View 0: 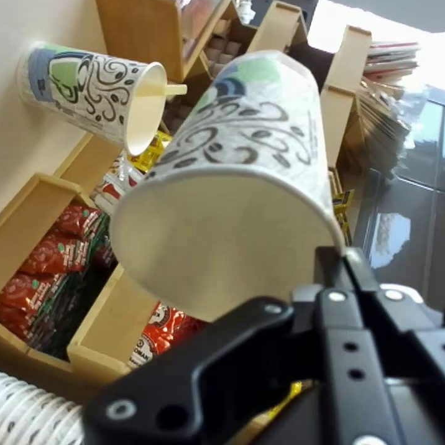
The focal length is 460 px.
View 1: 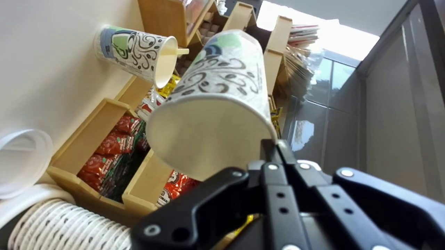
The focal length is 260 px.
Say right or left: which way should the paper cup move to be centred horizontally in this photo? Right
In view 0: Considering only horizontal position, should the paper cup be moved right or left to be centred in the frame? Right
